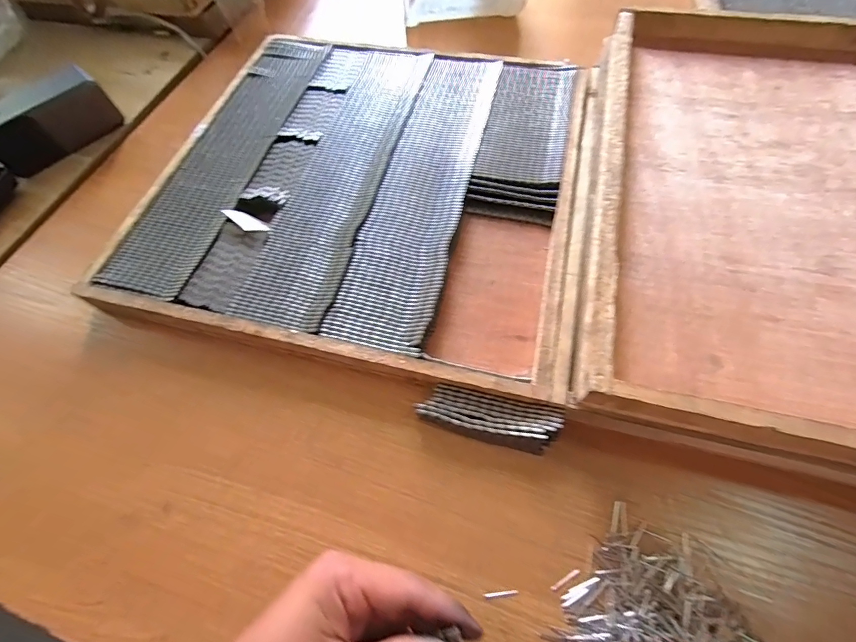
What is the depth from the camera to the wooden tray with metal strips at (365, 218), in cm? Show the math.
Edges: (76, 291), (567, 385)
Actual size parallel to the image plane ≈ 50.3 cm
Apparent size = sqrt((567 - 76)^2 + (385 - 291)^2) = 500 px
Focal length ≈ 400 px
Depth = focal length * actual size / apparent size = 400 * 50.3 / 500 = 40.2 cm
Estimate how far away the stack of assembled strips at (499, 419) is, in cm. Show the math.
Edges: (414, 405), (557, 436)
Actual size parallel to the image plane ≈ 10.6 cm
Apparent size = sqrt((557 - 414)^2 + (436 - 405)^2) = 146 px
Depth = focal length * actual size / apparent size = 400 * 10.6 / 146 = 29.0 cm
